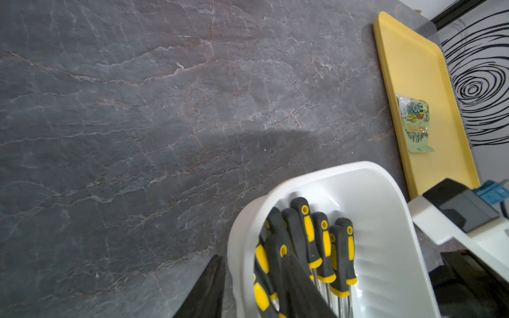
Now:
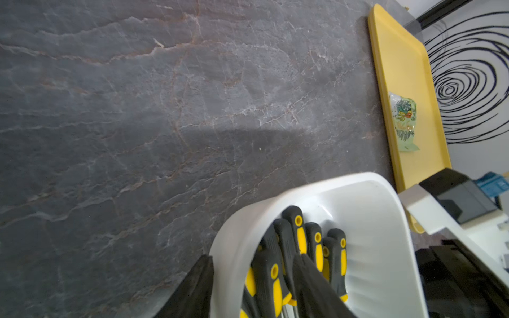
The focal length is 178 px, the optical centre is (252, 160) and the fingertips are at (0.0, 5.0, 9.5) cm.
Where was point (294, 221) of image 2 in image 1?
[301, 210]
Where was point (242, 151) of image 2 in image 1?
[248, 152]
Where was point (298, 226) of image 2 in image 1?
[305, 214]
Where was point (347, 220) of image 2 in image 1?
[354, 210]
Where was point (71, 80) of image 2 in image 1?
[116, 98]
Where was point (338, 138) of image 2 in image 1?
[342, 140]
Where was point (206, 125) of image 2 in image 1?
[218, 130]
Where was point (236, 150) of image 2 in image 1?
[243, 151]
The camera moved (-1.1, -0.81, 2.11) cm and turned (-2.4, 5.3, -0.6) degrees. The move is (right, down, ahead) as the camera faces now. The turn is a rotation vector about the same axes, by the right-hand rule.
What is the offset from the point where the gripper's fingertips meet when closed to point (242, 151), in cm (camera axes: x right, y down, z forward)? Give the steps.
Same point in image 1: (248, 152)
Lens distortion: small
Without the rotation = (248, 152) rotated by (2.4, -5.3, 0.6) degrees = (232, 144)
Shift in x = 232 − 242 = -10 px
Pixels from centre = 232 − 252 = -20 px
Depth = (focal length × move right − pixels from centre × move ahead) ÷ shift = (178 × (-1.1) − (-20) × 2.11) ÷ (-10) = (-195.8 − (-42.2)) ÷ (-10) = -153.6 ÷ (-10) = 15.4 cm
Right of the camera = (x − centre x) × depth ÷ focal length = (242 − 252) × 15.4 ÷ 178 = -0.9 cm
Down from the camera = (y − centre y) × depth ÷ focal length = (151 − 160) × 15.4 ÷ 178 = -0.8 cm
Offset = (right, down, depth) − fingertips = (-0.9, -0.8, 15.4) − (0.0, 5.0, 9.5) = (-0.9, -5.8, 5.9) cm
If I closed now, would that point be between the fingertips? no
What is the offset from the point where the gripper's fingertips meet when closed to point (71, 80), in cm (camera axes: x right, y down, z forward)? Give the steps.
Same point in image 1: (116, 98)
Lens distortion: small
Without the rotation = (116, 98) rotated by (2.4, -5.3, 0.6) degrees = (86, 82)
Shift in x = 86 − 71 = 15 px
Pixels from centre = 86 − 252 = -166 px
Depth = (focal length × move right − pixels from centre × move ahead) ÷ shift = (178 × (-1.1) − (-166) × 2.11) ÷ 15 = (-195.8 − (-350.26)) ÷ 15 = 154.46 ÷ 15 = 10.3 cm
Right of the camera ≈ -10.5 cm
Down from the camera ≈ -4.4 cm
Offset = (right, down, depth) − fingertips = (-10.5, -4.4, 10.3) − (0.0, 5.0, 9.5) = (-10.5, -9.4, 0.8) cm
If I closed now, would that point be between the fingertips? no
